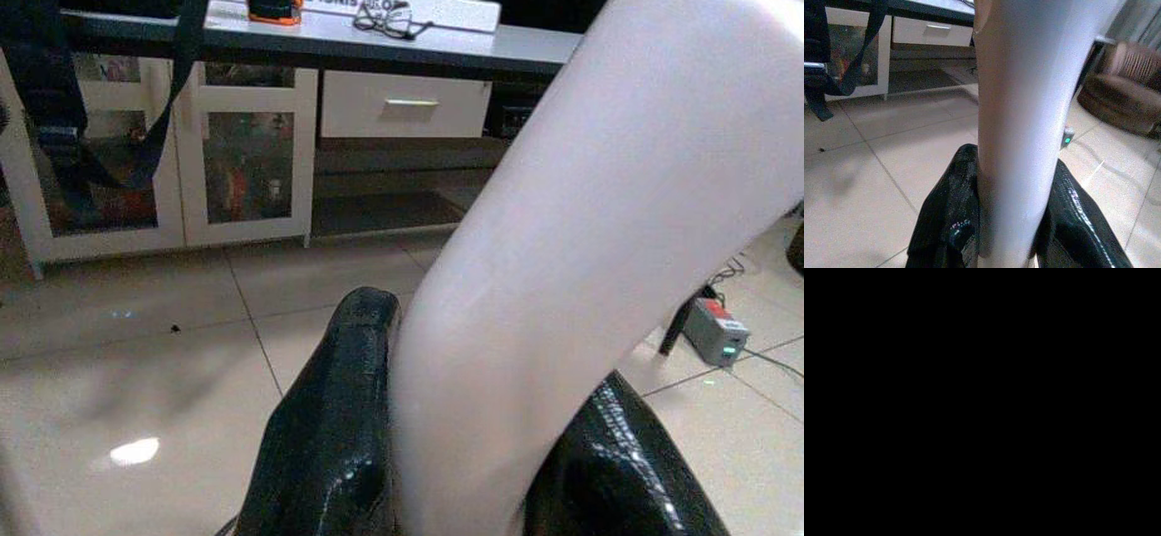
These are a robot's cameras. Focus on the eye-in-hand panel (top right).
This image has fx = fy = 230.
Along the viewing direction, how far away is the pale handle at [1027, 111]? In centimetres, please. The z-distance from the camera to the pale handle at [1027, 111] is 5.2 centimetres.
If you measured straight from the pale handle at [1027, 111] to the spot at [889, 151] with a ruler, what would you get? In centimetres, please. The distance of the pale handle at [1027, 111] from the spot at [889, 151] is about 94.3 centimetres.
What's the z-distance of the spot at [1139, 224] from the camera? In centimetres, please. The range from the camera to the spot at [1139, 224] is 98.5 centimetres.
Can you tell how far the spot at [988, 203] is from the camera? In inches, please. The range from the camera to the spot at [988, 203] is 2.5 inches.
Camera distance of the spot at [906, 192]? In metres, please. Relative to the camera, the spot at [906, 192] sits at a depth of 0.803 metres.
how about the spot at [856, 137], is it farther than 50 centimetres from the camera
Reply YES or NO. YES.
